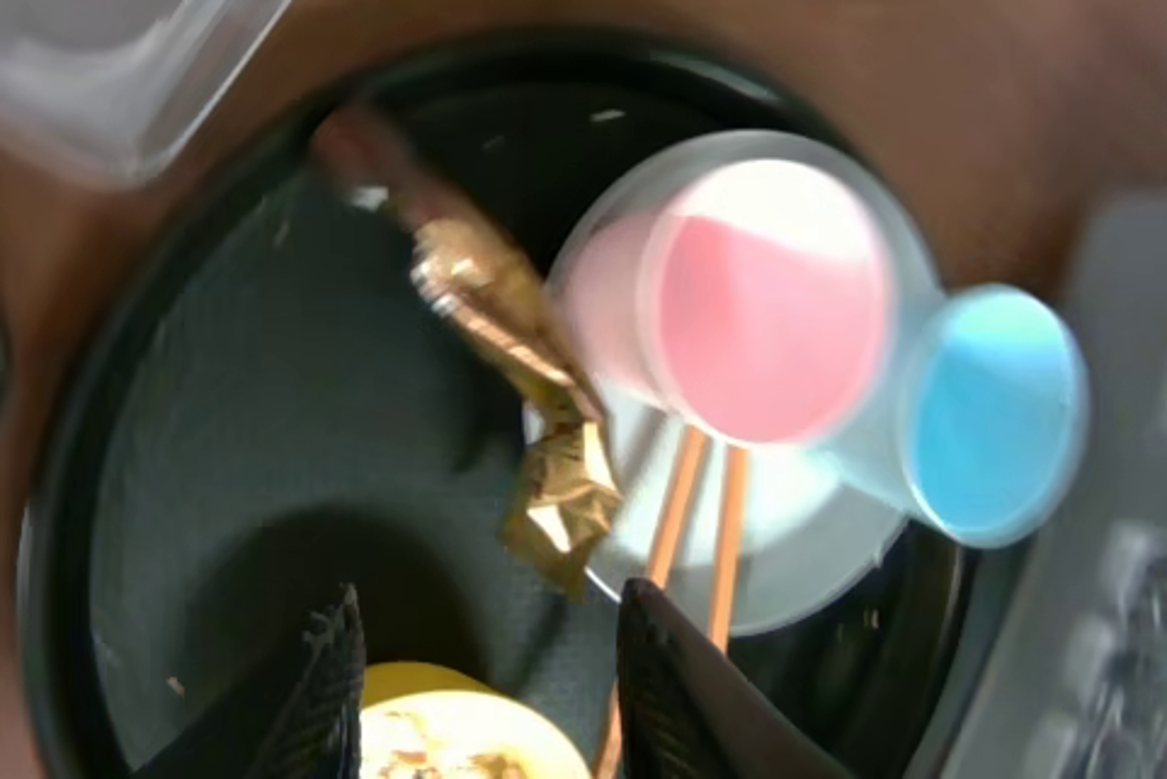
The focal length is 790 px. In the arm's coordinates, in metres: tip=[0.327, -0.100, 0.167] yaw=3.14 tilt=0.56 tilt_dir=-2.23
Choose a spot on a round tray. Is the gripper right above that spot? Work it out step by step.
Round tray: pixel (287, 438)
Spot straight below the gripper: (304, 433)
Gap right in the picture ≈ -0.005 m
Gap up in the picture ≈ -0.001 m
Picture right, in the arm's axes = (cos(yaw), sin(yaw)) = (cos(3.14), sin(3.14)) = (-1.000, 0.002)
Picture up, in the arm's axes = (-sin(yaw), cos(yaw)) = (-0.002, -1.000)
Move = gap right · picture right + gap up · picture up = -0.005 · (-1.000, 0.002) + (-0.001) · (-0.002, -1.000) = (0.005, 0.001) m
New position = tip + move = (0.327, -0.100) + (0.005, 0.001) = (0.332, -0.099) m
Distance to move = √(0.005² + 0.001²) = 0.005 m
Lined up (within 0.02 m)? 0.005 < 0.02, so yes
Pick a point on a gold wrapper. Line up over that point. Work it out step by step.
Gold wrapper: pixel (476, 277)
Spot straight below the gripper: (304, 433)
Gap right in the picture ≈ 0.044 m
Gap up in the picture ≈ 0.050 m
Picture right, in the arm's axes = (cos(yaw), sin(yaw)) = (cos(3.14), sin(3.14)) = (-1.000, 0.002)
Picture up, in the arm's axes = (-sin(yaw), cos(yaw)) = (-0.002, -1.000)
Move = gap right · picture right + gap up · picture up = 0.044 · (-1.000, 0.002) + 0.050 · (-0.002, -1.000) = (-0.044, -0.050) m
New position = tip + move = (0.327, -0.100) + (-0.044, -0.050) = (0.283, -0.150) m
Distance to move = √((-0.044)² + (-0.050)²) = 0.067 m
Lined up already (within 0.02 m)? 0.067 ≥ 0.02, so no
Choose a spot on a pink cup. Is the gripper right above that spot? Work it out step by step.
Pink cup: pixel (729, 290)
Spot straight below the gripper: (304, 433)
Gap right in the picture ≈ 0.120 m
Gap up in the picture ≈ 0.047 m
Picture right, in the arm's axes = (cos(yaw), sin(yaw)) = (cos(3.14), sin(3.14)) = (-1.000, 0.002)
Picture up, in the arm's axes = (-sin(yaw), cos(yaw)) = (-0.002, -1.000)
Move = gap right · picture right + gap up · picture up = 0.120 · (-1.000, 0.002) + 0.047 · (-0.002, -1.000) = (-0.120, -0.047) m
New position = tip + move = (0.327, -0.100) + (-0.120, -0.047) = (0.207, -0.147) m
Distance to move = √((-0.120)² + (-0.047)²) = 0.129 m
Lined up (within 0.02 m)? 0.129 ≥ 0.02, so no
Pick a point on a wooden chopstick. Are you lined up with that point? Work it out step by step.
Wooden chopstick: pixel (658, 549)
Spot straight below the gripper: (304, 433)
Gap right in the picture ≈ 0.122 m
Gap up in the picture ≈ -0.044 m
Picture right, in the arm's axes = (cos(yaw), sin(yaw)) = (cos(3.14), sin(3.14)) = (-1.000, 0.002)
Picture up, in the arm's axes = (-sin(yaw), cos(yaw)) = (-0.002, -1.000)
Move = gap right · picture right + gap up · picture up = 0.122 · (-1.000, 0.002) + (-0.044) · (-0.002, -1.000) = (-0.122, 0.044) m
New position = tip + move = (0.327, -0.100) + (-0.122, 0.044) = (0.205, -0.056) m
Distance to move = √((-0.122)² + 0.044²) = 0.130 m
Lined up (within 0.02 m)? 0.130 ≥ 0.02, so no
